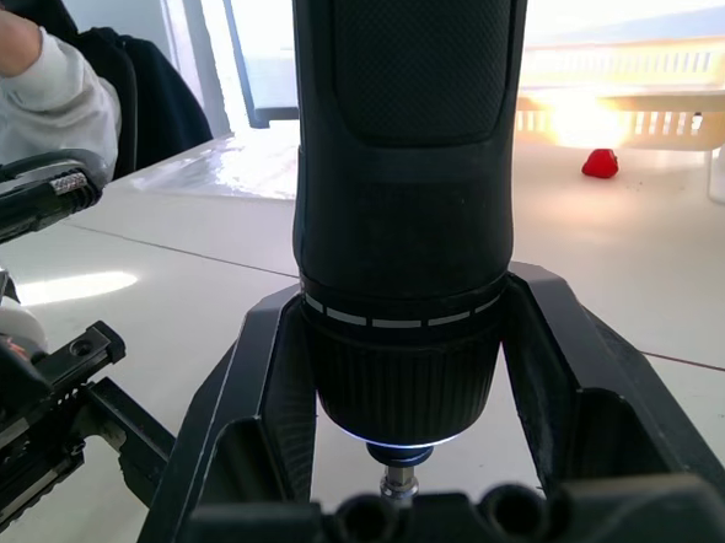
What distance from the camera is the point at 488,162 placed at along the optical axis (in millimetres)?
69

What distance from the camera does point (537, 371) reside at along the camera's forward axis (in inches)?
2.78

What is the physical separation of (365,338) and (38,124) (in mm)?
853

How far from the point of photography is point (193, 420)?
0.207ft

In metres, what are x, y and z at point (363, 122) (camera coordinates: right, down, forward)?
(0.000, -0.020, 0.065)

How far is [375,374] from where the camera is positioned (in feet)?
0.26

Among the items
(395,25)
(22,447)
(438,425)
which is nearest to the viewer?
(395,25)

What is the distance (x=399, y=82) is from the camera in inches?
2.48

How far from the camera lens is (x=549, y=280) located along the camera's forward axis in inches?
3.18

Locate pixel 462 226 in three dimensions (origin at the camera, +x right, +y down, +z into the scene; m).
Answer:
(0.015, -0.007, 0.071)

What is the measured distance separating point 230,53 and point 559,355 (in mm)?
1125

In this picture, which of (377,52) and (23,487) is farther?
(23,487)

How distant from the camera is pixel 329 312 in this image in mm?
78

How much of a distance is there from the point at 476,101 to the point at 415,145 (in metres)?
0.01

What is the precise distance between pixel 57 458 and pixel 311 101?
0.14 metres

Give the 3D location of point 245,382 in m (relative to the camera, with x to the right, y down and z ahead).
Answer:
(-0.016, 0.015, 0.066)

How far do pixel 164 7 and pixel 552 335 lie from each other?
1.10 m

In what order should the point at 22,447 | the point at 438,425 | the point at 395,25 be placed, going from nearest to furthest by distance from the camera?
1. the point at 395,25
2. the point at 438,425
3. the point at 22,447

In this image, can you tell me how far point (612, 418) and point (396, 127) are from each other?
4.7 centimetres

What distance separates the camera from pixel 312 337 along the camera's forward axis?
3.31 inches

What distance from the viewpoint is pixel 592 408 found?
6.1cm

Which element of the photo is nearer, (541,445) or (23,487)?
(541,445)

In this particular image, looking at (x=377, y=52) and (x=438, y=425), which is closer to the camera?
(x=377, y=52)
